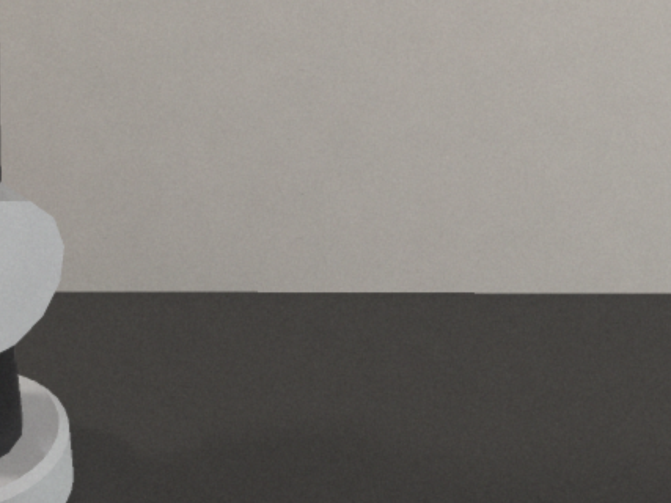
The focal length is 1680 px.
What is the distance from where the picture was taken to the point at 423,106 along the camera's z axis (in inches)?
31.87

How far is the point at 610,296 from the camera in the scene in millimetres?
875

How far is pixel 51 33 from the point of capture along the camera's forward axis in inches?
30.85

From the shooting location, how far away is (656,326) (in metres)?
0.85

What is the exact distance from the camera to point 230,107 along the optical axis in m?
0.81

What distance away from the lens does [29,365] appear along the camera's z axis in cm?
82.0

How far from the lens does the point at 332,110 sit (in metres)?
0.81
